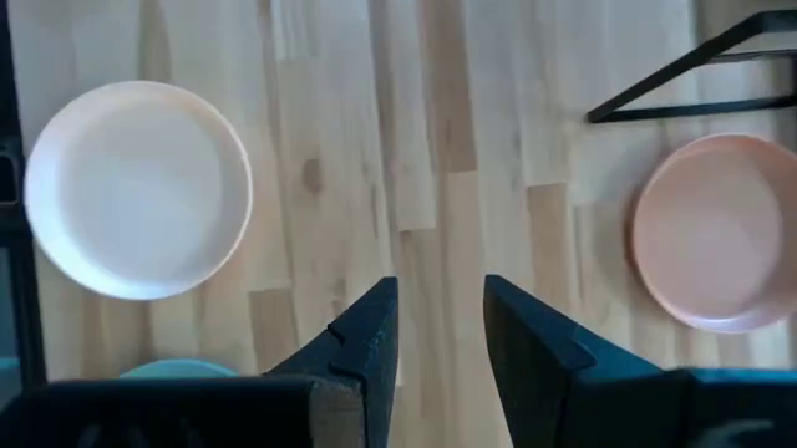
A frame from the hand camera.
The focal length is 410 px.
The pale peach plate located at (715,213) is at a depth of 15.4 inches.
Relative to my fingers, the pale peach plate located at (715,213) is on my right.
